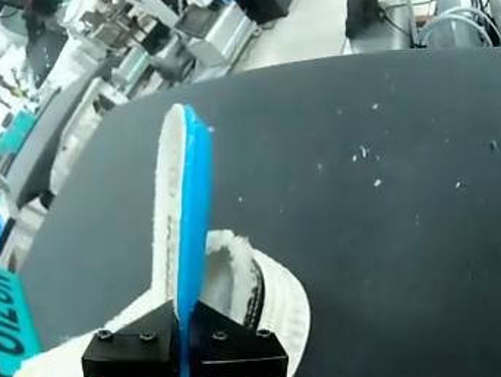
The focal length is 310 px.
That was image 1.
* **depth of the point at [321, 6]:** 171 cm.
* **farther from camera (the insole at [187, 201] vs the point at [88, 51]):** The point at [88, 51].
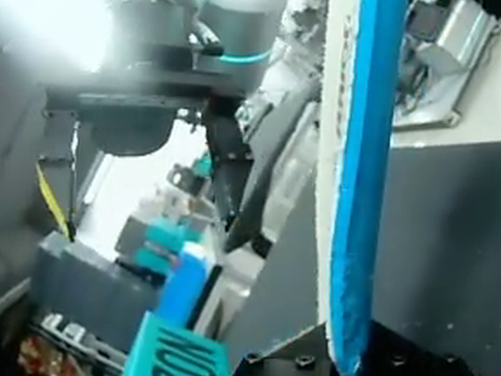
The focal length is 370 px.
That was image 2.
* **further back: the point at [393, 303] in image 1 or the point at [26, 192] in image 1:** The point at [26, 192] in image 1.
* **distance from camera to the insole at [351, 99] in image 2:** 6 cm.
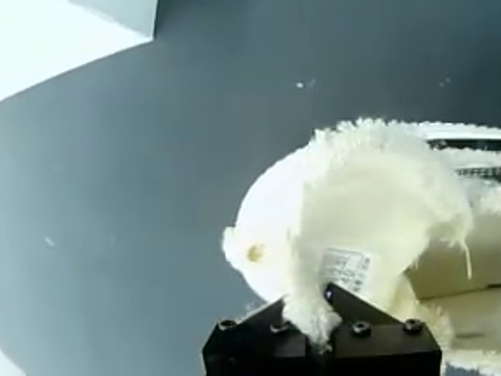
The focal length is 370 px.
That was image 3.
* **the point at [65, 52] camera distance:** 27 cm.
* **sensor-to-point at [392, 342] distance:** 7 cm.
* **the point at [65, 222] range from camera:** 32 cm.
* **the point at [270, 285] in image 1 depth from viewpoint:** 14 cm.
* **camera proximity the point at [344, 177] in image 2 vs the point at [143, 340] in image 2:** The point at [344, 177] in image 2.
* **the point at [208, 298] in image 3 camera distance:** 25 cm.
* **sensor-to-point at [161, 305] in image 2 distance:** 139 cm.
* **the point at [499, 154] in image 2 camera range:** 24 cm.
